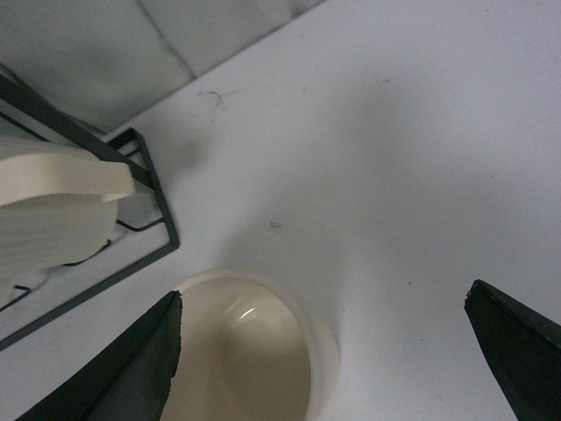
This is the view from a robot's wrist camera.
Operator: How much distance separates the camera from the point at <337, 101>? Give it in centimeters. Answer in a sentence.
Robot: It's about 29 cm away.
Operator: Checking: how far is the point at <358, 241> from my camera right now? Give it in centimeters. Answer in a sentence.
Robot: Its depth is about 25 cm.
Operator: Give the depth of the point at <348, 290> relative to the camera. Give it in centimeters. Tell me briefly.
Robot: Close to 24 cm.
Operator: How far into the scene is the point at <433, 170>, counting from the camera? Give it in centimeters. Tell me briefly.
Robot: Roughly 25 cm.
